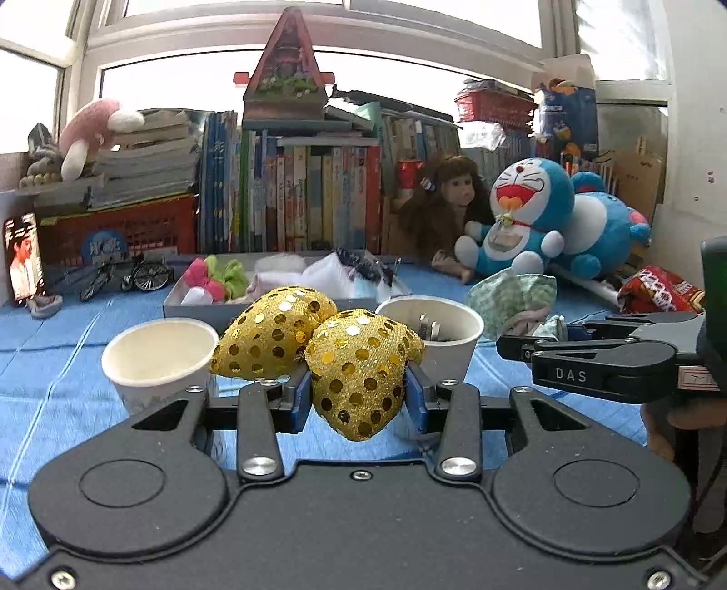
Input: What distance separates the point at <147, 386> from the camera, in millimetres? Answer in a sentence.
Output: It's about 141 millimetres away.
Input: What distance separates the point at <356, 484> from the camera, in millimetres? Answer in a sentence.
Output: It's about 56 millimetres away.
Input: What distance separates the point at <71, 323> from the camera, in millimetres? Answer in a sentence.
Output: It's about 335 millimetres away.
